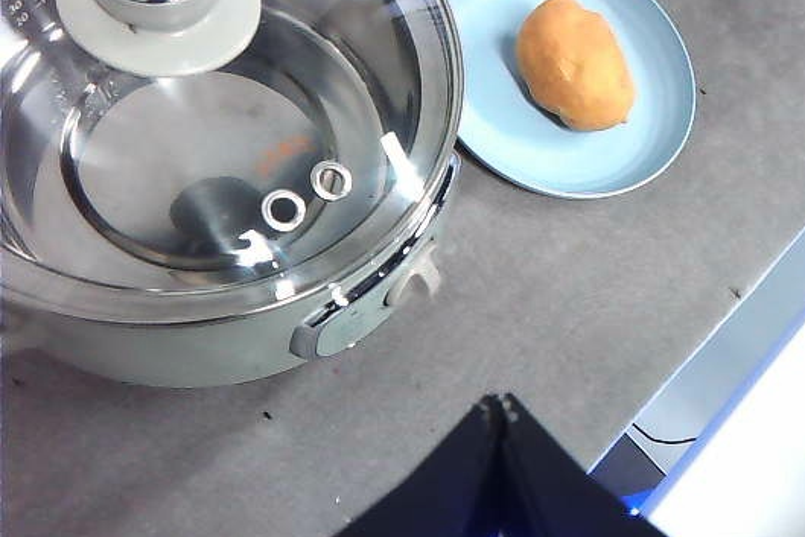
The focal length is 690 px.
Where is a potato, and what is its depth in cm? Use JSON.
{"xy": [574, 61], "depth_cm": 45.1}
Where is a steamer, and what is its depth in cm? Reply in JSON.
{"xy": [230, 339], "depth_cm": 28.3}
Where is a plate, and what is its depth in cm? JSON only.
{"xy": [655, 140], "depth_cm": 49.9}
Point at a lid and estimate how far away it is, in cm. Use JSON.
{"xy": [230, 140], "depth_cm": 39.1}
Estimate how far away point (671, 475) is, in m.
0.437
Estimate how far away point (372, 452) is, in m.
0.390
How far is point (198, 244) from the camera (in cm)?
37.0
